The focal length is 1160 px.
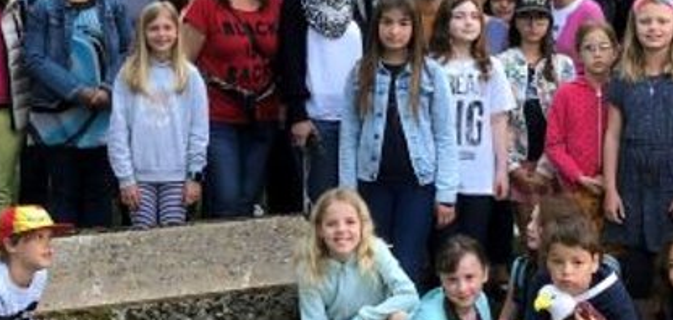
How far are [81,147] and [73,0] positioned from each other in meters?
0.80

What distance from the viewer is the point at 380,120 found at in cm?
548

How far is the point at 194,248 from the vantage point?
19.5 feet

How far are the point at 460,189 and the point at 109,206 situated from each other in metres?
2.05

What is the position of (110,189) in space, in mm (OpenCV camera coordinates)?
(-1249, 164, 6418)

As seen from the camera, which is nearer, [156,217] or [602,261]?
[602,261]

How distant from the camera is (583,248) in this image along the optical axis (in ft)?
14.6

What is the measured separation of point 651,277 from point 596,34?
1193 millimetres

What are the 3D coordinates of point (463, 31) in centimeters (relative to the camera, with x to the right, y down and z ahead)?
(62, -62, 559)

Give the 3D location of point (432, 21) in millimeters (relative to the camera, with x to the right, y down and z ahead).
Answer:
(496, -713, 5941)

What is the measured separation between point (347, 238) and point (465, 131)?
3.32 feet

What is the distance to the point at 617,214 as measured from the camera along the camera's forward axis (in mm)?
5206

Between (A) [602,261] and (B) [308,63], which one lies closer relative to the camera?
(A) [602,261]

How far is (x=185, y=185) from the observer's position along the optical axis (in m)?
5.97

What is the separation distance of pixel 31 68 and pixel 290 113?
4.50ft

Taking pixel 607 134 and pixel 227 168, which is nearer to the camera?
pixel 607 134

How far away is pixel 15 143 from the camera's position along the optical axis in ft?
20.1

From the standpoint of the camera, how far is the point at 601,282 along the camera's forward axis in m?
4.55

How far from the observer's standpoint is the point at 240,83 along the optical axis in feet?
19.9

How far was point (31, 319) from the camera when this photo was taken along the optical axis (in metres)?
4.62

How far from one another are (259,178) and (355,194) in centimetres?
144
